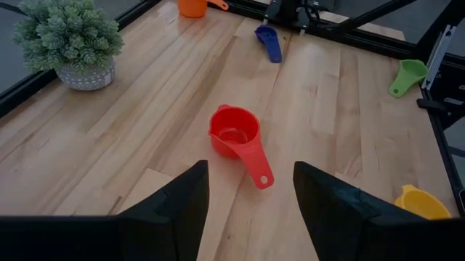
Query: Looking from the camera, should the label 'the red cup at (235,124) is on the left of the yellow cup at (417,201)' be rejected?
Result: no
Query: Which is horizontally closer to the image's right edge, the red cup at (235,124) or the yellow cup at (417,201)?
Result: the yellow cup
